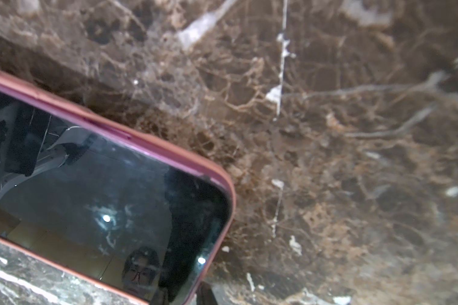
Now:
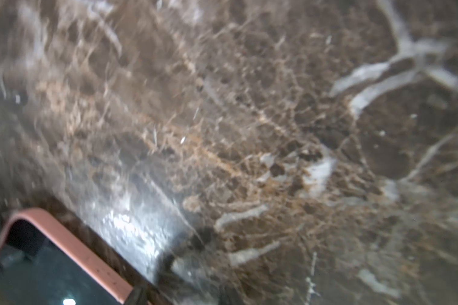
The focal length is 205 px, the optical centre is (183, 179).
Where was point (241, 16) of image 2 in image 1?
out of view
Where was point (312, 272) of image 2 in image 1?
[285, 25]
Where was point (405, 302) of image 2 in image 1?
[398, 29]
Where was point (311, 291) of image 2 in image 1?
[285, 54]
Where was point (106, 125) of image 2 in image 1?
out of view
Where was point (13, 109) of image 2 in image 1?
out of view
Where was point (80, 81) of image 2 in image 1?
out of view
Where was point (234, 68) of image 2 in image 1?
out of view
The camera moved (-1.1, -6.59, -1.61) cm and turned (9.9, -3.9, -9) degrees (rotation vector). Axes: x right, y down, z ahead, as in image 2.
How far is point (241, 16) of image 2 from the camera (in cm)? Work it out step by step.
Same point in image 1: out of view, so can't triangulate
Estimated depth ~ 8.1 cm
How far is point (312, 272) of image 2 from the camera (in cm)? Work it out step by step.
Same point in image 1: (285, 25)
Lens distortion: small, but non-square pixels can throw off triangulation
Estimated depth ~ 8.6 cm
